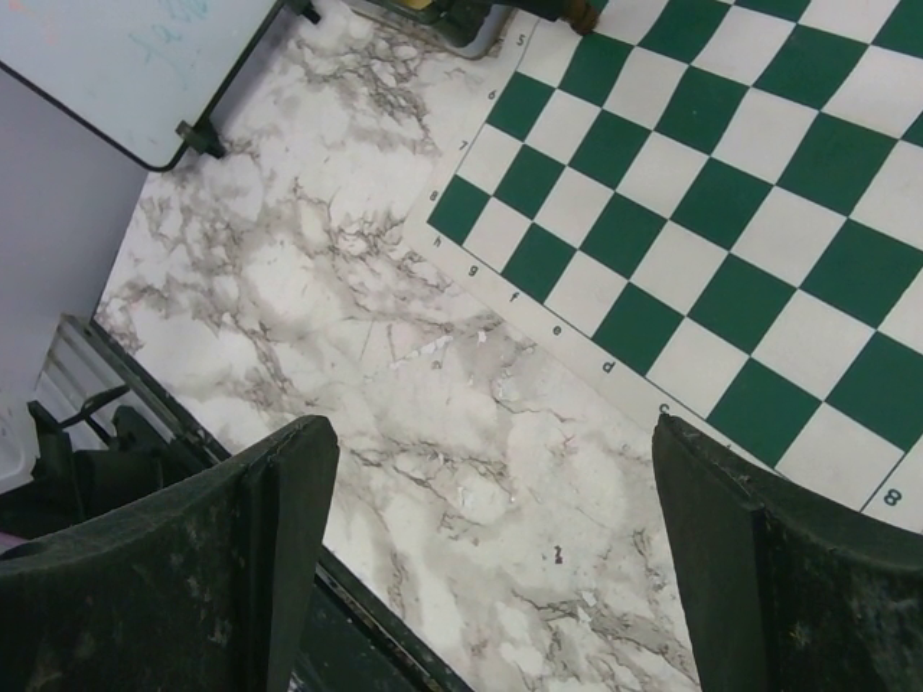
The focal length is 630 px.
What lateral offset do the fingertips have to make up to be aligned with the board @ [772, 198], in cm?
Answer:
right: 12.8 cm
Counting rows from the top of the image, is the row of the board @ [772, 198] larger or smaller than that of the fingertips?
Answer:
smaller
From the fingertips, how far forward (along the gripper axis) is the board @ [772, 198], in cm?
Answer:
16.3 cm
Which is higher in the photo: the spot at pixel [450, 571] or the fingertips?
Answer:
the fingertips
